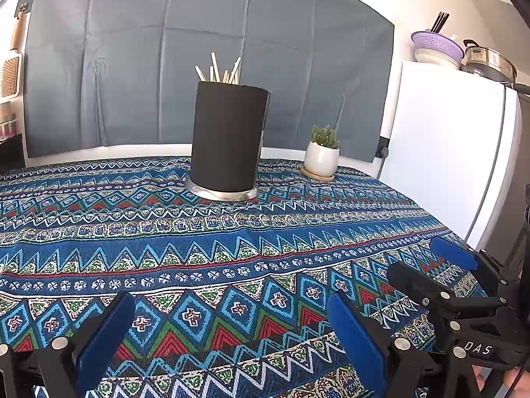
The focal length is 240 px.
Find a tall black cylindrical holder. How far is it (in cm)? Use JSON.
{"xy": [229, 114], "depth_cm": 28.6}
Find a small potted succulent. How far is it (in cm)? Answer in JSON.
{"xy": [320, 157], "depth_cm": 48.0}
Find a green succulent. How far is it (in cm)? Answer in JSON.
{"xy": [324, 137], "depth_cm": 47.5}
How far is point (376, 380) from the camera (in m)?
0.058
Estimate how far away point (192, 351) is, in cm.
13.9
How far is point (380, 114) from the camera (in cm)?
71.2
